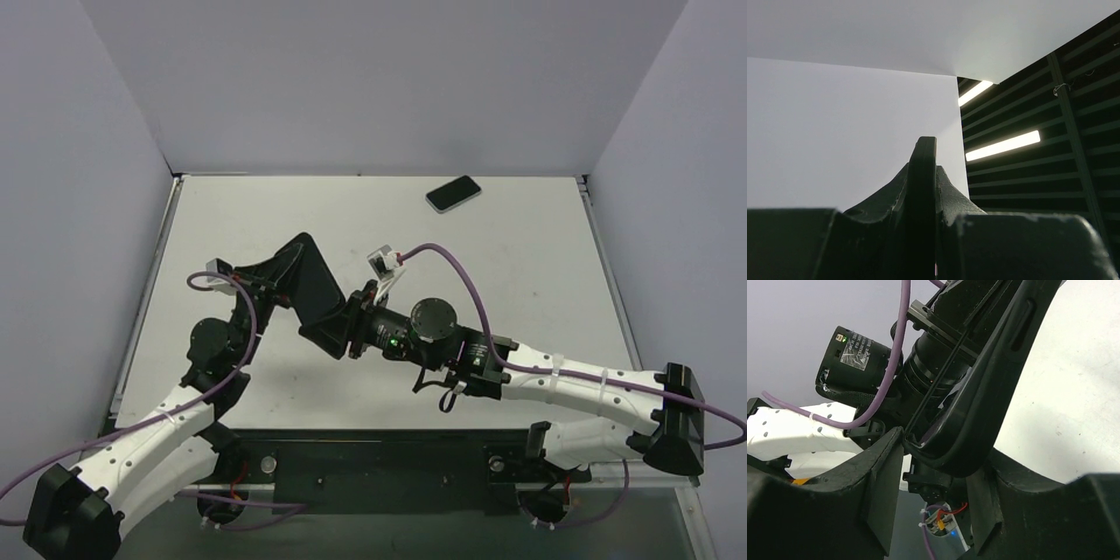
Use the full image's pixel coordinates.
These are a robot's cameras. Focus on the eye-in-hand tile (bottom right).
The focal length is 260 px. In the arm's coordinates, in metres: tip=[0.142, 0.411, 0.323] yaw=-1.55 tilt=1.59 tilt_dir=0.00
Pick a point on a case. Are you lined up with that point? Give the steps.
Case: at (996, 383)
Spot straight below the gripper: (1097, 541)
Offset right in the picture ≈ 0.059 m (measured parallel to the ground, though from here the point appears left of the landing spot)
Offset up in the picture ≈ -0.023 m (measured parallel to the ground, though from here the point appears above the landing spot)
Picture right, in the arm's axes = (cos(yaw), sin(yaw)) = (cos(-1.55), sin(-1.55)) = (0.021, -1.000)
Picture up, in the arm's axes = (-sin(yaw), cos(yaw)) = (1.000, 0.021)
Move = offset right × picture right + offset up × picture up = 0.059 × (0.021, -1.000) + (-0.023) × (1.000, 0.021) = (-0.022, -0.059) m
Target = tip + move = (0.142, 0.411) + (-0.022, -0.059) = (0.120, 0.352) m
Length of the move = √((-0.022)² + (-0.059)²) = 0.063 m
Lined up (within 0.02 m)? 0.063 ≥ 0.02, so no
